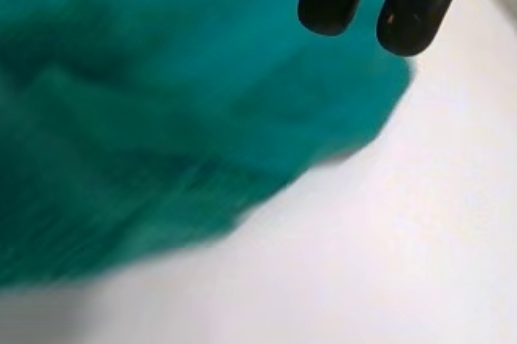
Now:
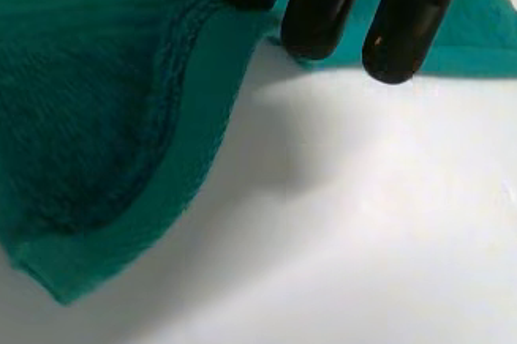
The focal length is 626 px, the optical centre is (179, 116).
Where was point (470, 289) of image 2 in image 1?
[365, 232]
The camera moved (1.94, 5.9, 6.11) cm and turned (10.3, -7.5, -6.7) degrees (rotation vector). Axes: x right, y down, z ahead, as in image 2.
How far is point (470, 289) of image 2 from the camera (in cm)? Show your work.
Match in image 1: (365, 232)
Lens distortion: small
Without the rotation = (365, 232) rotated by (-10.3, 7.5, 6.7) degrees = (448, 392)
Shift in y = 392 - 289 = 103 px
Pixels from centre = 392 - 116 = 276 px
Depth = (focal length × move down - pixels from centre × move ahead) / shift = (626 × 5.9 - 276 × 6.11) / 103 = (3693.4 - 1686.36) / 103 = 2007.04 / 103 = 19.5 cm
